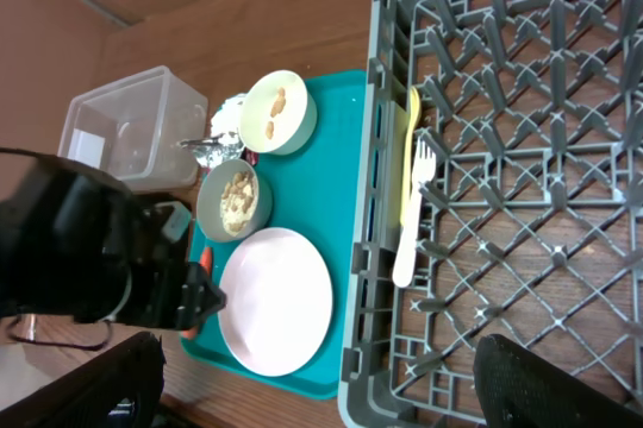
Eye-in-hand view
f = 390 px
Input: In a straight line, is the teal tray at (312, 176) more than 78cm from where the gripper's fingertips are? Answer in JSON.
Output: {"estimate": false}
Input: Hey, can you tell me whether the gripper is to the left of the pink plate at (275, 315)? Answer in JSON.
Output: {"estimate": false}
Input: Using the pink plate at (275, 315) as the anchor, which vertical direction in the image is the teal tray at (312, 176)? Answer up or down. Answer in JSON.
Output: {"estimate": "up"}
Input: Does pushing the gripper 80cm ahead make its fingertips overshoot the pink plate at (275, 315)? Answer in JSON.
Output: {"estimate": true}
